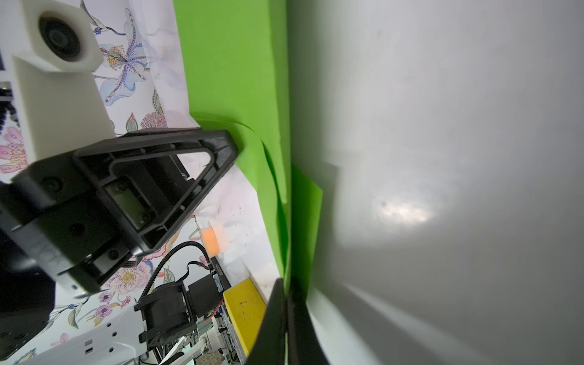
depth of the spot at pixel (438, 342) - 5 cm.
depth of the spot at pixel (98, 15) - 51 cm.
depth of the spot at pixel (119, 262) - 12 cm.
